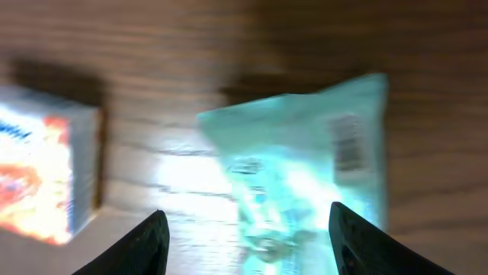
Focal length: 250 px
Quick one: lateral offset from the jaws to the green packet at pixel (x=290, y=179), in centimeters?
Roughly 2 centimeters to the right for the green packet at pixel (x=290, y=179).
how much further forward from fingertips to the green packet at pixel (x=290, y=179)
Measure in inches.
The green packet at pixel (x=290, y=179) is 1 inch ahead.
